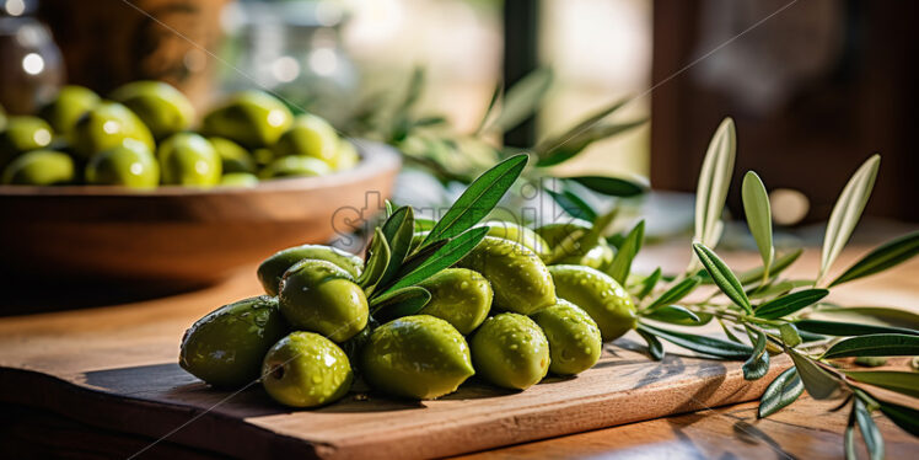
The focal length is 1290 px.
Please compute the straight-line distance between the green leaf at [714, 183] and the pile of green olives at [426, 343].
about 11.7 centimetres
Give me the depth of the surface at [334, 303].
about 31.1 centimetres
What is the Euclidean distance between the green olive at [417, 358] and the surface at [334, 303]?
about 2.4 centimetres
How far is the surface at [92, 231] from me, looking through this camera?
about 44.8 centimetres
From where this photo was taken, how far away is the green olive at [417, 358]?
about 31.0 centimetres
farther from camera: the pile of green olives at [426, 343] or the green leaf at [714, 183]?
the green leaf
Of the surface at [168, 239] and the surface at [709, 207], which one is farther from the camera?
the surface at [168, 239]
